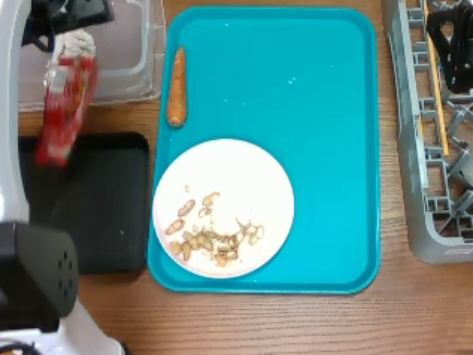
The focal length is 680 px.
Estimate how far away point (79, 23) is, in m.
0.663
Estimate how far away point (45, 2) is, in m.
0.601
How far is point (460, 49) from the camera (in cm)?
49.2
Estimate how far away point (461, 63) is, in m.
0.494
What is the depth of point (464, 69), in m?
0.497
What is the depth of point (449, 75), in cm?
51.4
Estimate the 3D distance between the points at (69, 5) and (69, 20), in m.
0.015
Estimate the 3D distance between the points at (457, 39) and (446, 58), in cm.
4.1
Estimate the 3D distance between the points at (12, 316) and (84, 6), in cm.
30.4
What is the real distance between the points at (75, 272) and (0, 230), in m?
0.113
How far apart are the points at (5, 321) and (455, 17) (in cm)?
38.8
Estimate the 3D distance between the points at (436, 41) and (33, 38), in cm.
40.6
